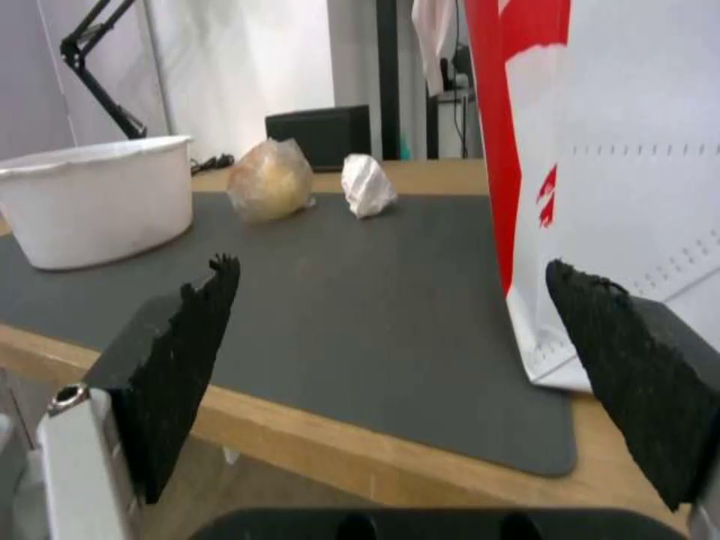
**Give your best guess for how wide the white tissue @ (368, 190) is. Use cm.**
5.2 cm.

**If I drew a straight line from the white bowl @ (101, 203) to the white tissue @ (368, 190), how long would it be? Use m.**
0.299 m.

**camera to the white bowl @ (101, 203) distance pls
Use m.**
0.390 m.

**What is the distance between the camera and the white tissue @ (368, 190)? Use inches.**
18.0 in.

